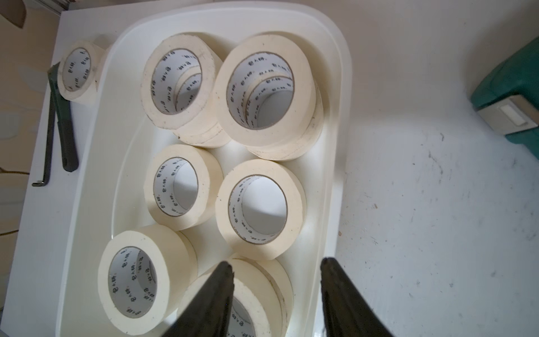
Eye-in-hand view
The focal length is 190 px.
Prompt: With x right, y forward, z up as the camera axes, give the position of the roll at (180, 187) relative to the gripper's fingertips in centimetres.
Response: [-15.5, 21.9, 1.8]

